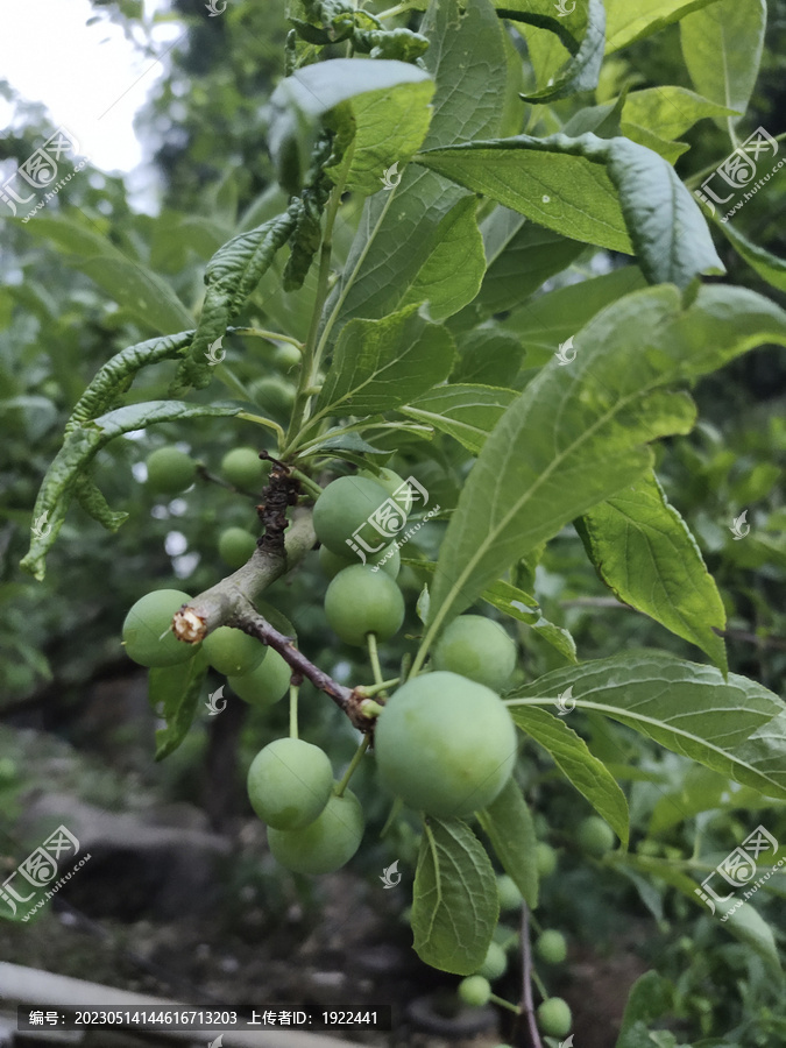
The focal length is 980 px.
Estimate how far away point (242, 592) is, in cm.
19.2
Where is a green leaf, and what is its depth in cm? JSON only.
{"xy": [590, 197], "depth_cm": 18.3}
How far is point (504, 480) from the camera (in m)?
0.162
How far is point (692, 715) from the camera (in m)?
0.194
